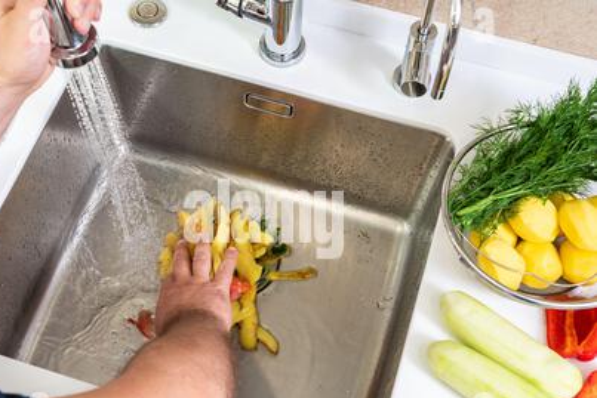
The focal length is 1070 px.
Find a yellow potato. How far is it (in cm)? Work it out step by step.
Position in the image: (535, 221)
Edges: (516, 209), (557, 233)
Span in the image = √((557 - 516)² + (233 - 209)²) = 48 px
Physical span ≈ 4.8 cm
Depth = focal length · physical span / span in the image = 1070 · 4.8 / 48 = 107.0 cm
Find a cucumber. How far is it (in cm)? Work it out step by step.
Position in the image: (510, 346)
Edges: (442, 301), (578, 391)
Span in the image = √((578 - 442)² + (391 - 301)²) = 163 px
Physical span ≈ 16.2 cm
Depth = focal length · physical span / span in the image = 1070 · 16.2 / 163 = 106.3 cm
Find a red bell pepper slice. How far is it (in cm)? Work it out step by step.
Position in the image: (562, 333)
Edges: (554, 309), (568, 357)
Span in the image = √((568 - 554)² + (357 - 309)²) = 50 px
Physical span ≈ 5.0 cm
Depth = focal length · physical span / span in the image = 1070 · 5.0 / 50 = 107.0 cm
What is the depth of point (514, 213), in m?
1.08
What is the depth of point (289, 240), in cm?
139.7
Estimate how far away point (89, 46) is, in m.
1.07
